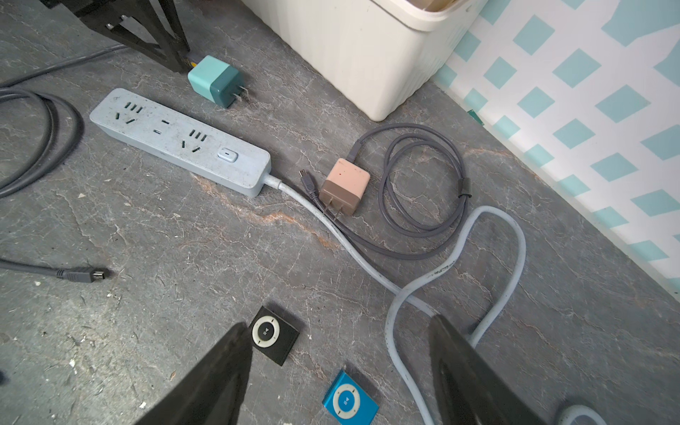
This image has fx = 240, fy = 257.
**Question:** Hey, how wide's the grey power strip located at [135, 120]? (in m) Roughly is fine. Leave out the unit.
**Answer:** 0.05

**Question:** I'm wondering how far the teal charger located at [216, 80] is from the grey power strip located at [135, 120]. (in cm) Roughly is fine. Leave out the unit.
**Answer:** 9

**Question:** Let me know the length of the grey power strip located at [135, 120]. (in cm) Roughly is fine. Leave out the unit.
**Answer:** 18

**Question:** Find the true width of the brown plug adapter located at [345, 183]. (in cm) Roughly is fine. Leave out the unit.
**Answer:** 4

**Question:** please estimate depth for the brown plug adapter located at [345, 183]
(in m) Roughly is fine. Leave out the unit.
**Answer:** 0.25

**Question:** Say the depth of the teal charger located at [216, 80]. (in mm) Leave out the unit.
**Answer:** 266

